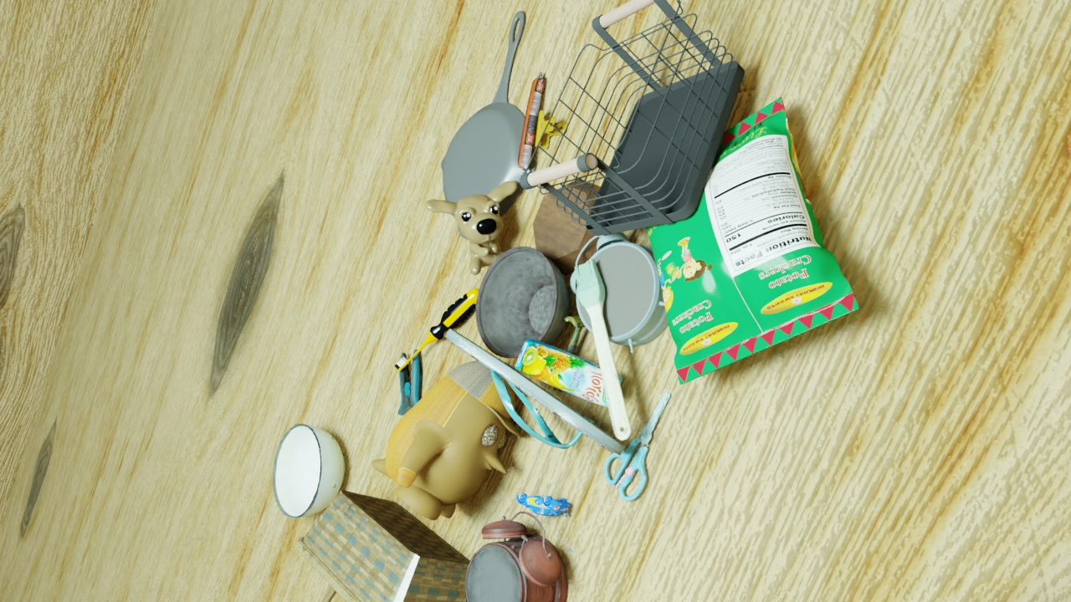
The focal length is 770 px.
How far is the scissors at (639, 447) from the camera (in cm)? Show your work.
Edges: (663, 393), (634, 500)
Actual size parallel to the image plane ≈ 12.8 cm
Apparent size = √((663 - 634)² + (500 - 393)²) = 111 px
Distance = focal length × actual size / apparent size = 770 × 12.8 / 111 = 88.8 cm
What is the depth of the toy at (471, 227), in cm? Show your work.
Edges: (427, 206), (518, 184)
Actual size parallel to the image plane ≈ 13.2 cm
Apparent size = √((518 - 427)² + (206 - 184)²) = 94 px
Distance = focal length × actual size / apparent size = 770 × 13.2 / 94 = 108.1 cm
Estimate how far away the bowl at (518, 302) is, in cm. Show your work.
Edges: (514, 247), (514, 358)
Actual size parallel to the image plane ≈ 14.5 cm
Apparent size = 358 - 247 = 111 px
Distance = focal length × actual size / apparent size = 770 × 14.5 / 111 = 100.6 cm
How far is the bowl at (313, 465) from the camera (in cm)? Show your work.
Edges: (302, 424), (302, 517)
Actual size parallel to the image plane ≈ 15.6 cm
Apparent size = 517 - 424 = 93 px
Distance = focal length × actual size / apparent size = 770 × 15.6 / 93 = 129.2 cm
